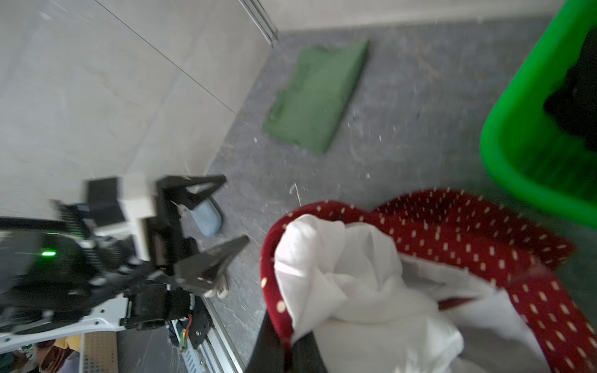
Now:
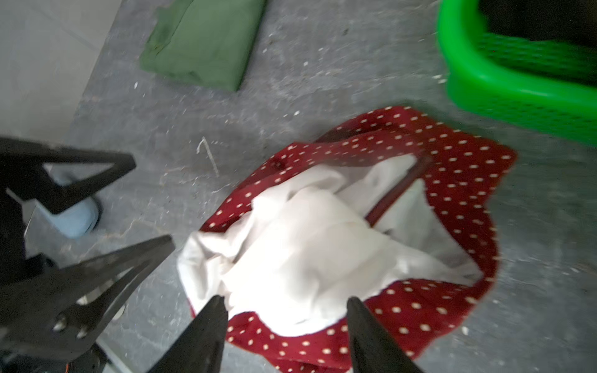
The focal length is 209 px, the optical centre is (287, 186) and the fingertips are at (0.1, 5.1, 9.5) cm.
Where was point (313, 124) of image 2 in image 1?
[381, 186]
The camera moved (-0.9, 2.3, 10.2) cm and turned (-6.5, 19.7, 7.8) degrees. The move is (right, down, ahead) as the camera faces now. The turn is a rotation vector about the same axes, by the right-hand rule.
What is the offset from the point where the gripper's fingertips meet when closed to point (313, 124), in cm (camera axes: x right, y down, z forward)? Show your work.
Same point in image 1: (381, 186)
Lens distortion: small, but non-square pixels can throw off triangulation
Depth ≈ 27.9 cm
Right of the camera ≈ 3.5 cm
Down from the camera ≈ -7.7 cm
From the fingertips = (right, down, depth) − fingertips = (3.5, -7.7, 27.9) − (0.1, 5.1, 9.5) = (3.4, -12.8, 18.4) cm
Would closing now pinch that exact spot? no
